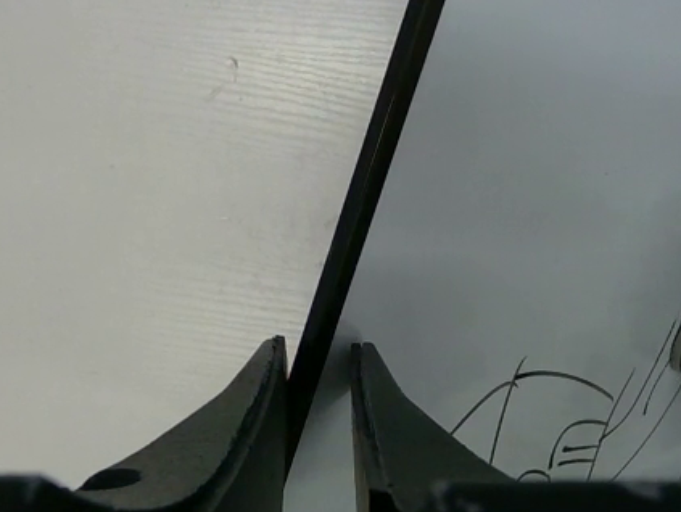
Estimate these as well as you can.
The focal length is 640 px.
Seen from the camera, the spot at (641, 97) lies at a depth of 6.7 in.
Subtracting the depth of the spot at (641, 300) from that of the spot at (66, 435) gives 4.6 in.
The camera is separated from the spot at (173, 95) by 11.1 in.
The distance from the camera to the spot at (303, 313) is 11.6 in.
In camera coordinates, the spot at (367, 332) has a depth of 6.1 in.
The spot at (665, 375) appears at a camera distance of 8.8 in.
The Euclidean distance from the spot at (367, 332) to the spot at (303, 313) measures 5.6 in.
